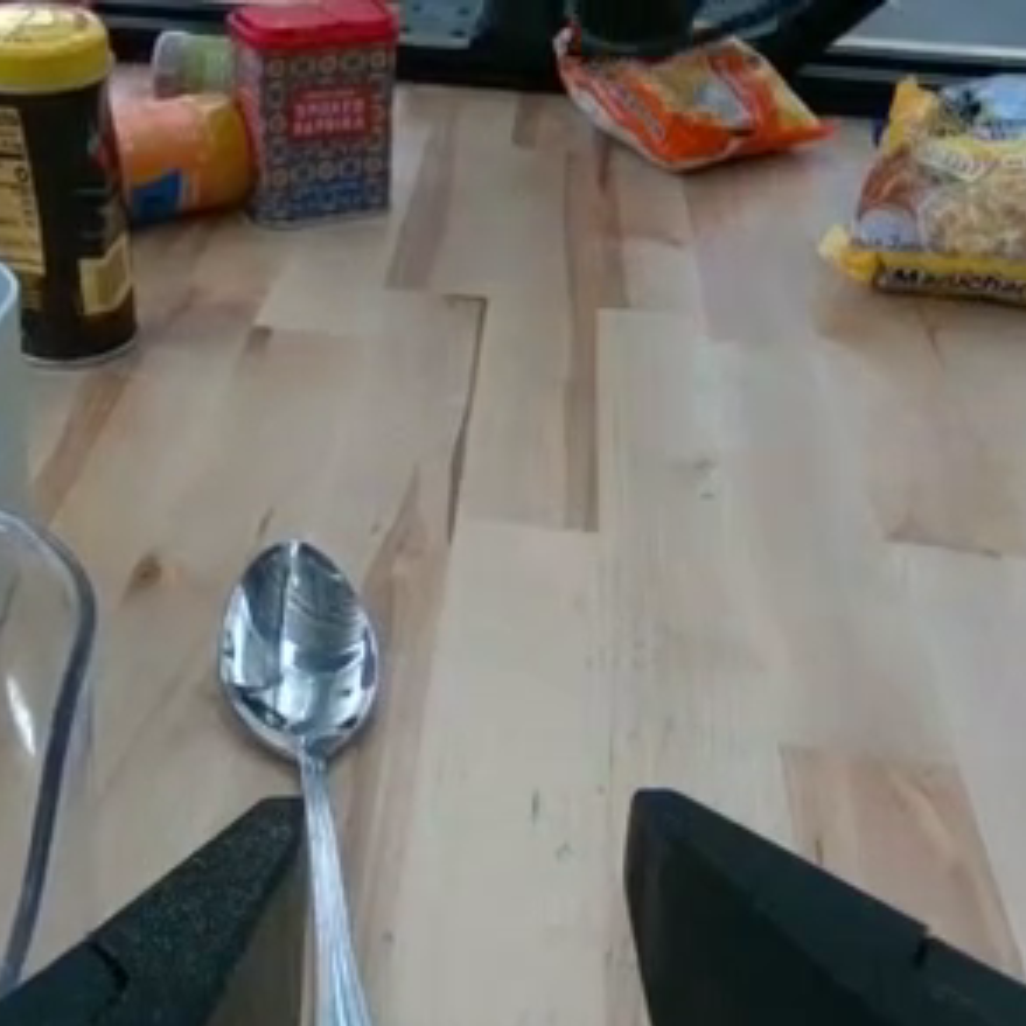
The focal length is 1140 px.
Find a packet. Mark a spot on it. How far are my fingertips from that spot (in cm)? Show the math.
Where the fingertips would meet: pixel (472, 839), depth: about 11.0 cm
Packet: pixel (702, 106), depth: about 55.5 cm
Ahead = object depth - fingertip depth = 55.5 - 11.0 = 44.5 cm
Right of the fingertips: about 15.5 cm
Down from the fingertips: about -28.2 cm
Distance = sqrt(ahead^2 + right^2 + down^2) = sqrt(44.5^2 + 15.5^2 + (-28.2)^2) = 54.9 cm
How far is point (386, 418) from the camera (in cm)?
38.5
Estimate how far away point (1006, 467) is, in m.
0.375
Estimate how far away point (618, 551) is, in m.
0.335
